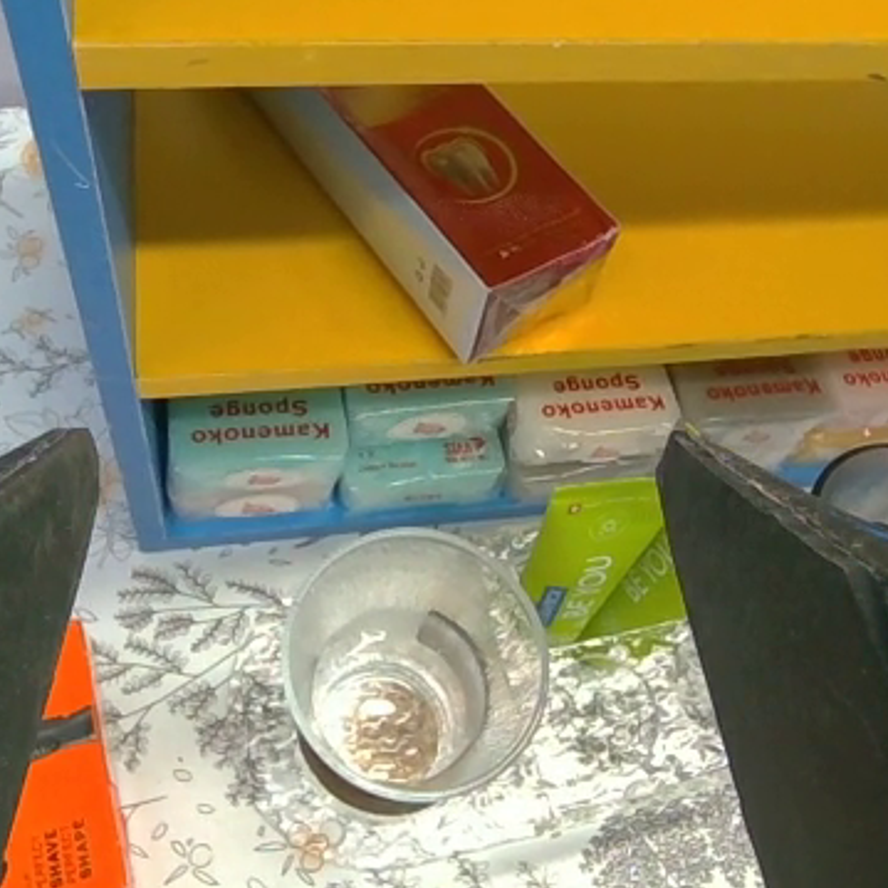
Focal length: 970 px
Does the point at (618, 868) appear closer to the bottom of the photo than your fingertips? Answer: yes
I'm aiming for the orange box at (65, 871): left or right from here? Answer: left
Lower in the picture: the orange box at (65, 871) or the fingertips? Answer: the orange box at (65, 871)
